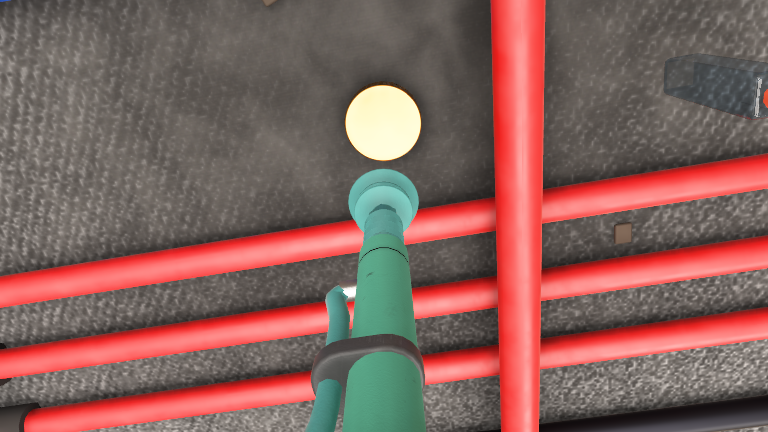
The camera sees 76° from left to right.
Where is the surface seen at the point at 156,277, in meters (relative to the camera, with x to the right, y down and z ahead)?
(-0.180, 0.049, 0.391)

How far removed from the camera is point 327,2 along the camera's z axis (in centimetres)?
33.7

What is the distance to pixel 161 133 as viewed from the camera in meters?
0.372

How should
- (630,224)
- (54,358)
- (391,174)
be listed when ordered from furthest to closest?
1. (54,358)
2. (630,224)
3. (391,174)

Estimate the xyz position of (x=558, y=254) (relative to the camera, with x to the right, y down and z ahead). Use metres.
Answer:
(0.145, 0.032, 0.410)

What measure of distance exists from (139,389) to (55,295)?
12.6 centimetres

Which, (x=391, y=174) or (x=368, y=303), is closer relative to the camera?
(x=368, y=303)

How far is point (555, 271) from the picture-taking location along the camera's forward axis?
1.307 ft

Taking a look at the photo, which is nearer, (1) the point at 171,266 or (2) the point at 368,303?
(2) the point at 368,303

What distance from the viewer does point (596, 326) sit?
0.438 meters

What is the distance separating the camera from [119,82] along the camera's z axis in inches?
14.09

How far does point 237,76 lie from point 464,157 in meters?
0.178

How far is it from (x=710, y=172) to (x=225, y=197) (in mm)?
366

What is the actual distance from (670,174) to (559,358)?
0.569 ft

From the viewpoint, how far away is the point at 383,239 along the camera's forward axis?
173 millimetres

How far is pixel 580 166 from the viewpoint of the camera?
1.249ft

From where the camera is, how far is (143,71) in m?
0.355

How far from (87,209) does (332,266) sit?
202 millimetres

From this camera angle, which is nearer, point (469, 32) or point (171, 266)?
point (469, 32)

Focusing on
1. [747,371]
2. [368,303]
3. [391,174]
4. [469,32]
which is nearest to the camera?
[368,303]

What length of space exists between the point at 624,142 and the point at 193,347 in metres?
0.384

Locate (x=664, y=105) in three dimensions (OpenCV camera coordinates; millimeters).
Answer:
(206, -81, 363)

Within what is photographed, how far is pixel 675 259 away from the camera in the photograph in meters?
0.388
